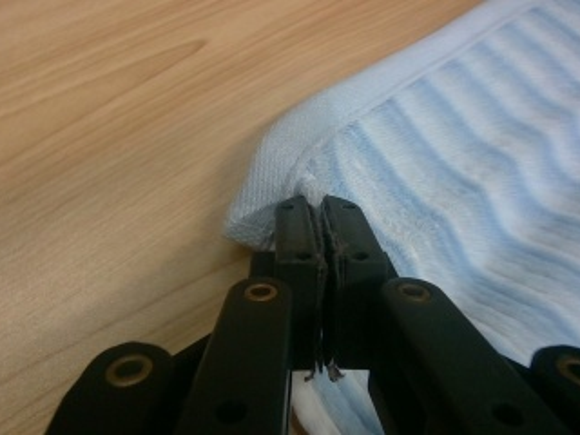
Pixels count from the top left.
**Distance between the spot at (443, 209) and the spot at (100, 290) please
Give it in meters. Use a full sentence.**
The actual distance between the spot at (443, 209) and the spot at (100, 290) is close to 0.113 m.

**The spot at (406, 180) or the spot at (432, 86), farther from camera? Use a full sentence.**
Out of the spot at (406, 180) and the spot at (432, 86), the one further from the camera is the spot at (432, 86).

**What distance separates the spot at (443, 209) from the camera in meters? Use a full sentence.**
Along the camera's viewing axis, the spot at (443, 209) is 0.134 m out.

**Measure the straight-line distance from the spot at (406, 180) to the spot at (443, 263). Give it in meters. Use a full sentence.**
The spot at (406, 180) and the spot at (443, 263) are 0.032 m apart.

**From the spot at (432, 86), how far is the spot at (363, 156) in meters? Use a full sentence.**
Measured in 3D, the distance from the spot at (432, 86) to the spot at (363, 156) is 0.054 m.

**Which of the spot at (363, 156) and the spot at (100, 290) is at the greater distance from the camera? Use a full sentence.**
Looking at the spot at (363, 156) and the spot at (100, 290), the one further back is the spot at (363, 156).

